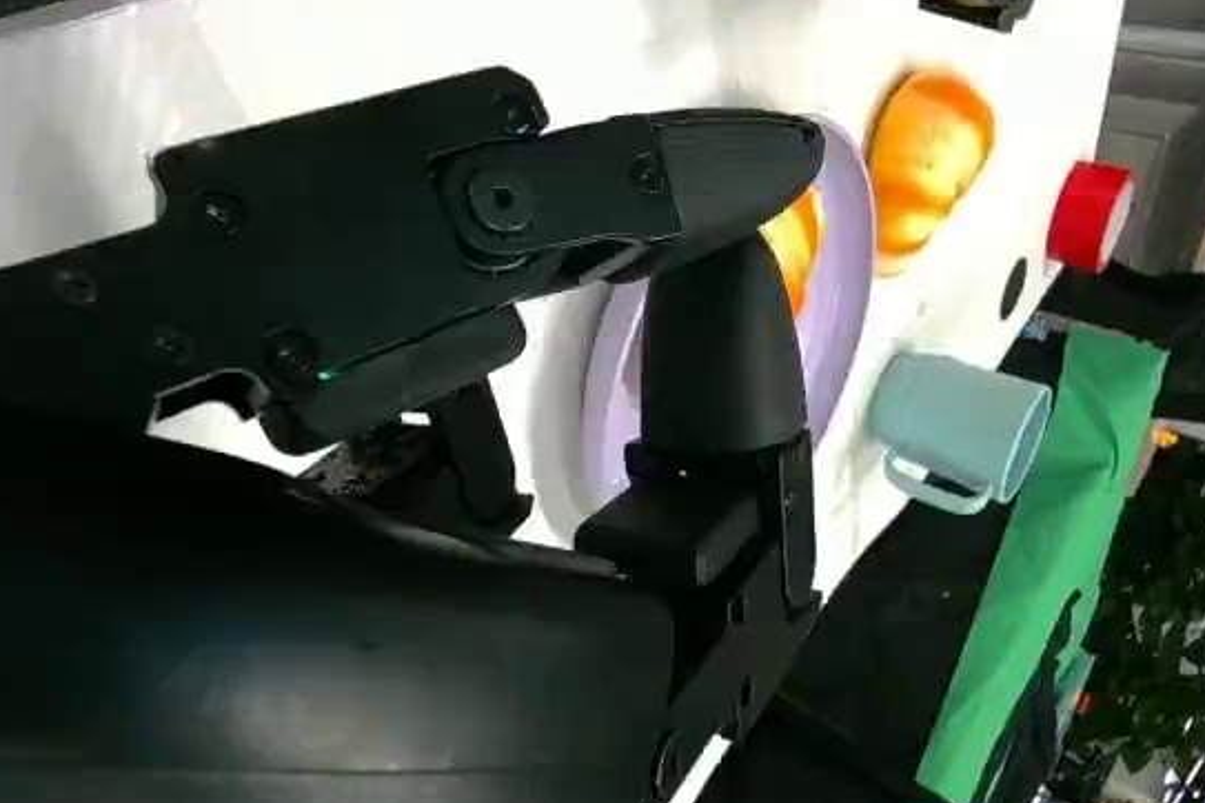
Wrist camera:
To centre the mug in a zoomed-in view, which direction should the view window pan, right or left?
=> right
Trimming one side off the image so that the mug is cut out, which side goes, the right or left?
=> right
